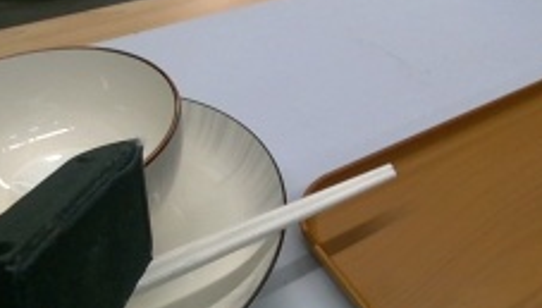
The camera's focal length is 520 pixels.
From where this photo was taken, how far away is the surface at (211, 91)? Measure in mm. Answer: 360
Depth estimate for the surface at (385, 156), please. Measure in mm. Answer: 294
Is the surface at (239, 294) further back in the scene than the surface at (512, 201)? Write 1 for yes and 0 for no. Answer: 0
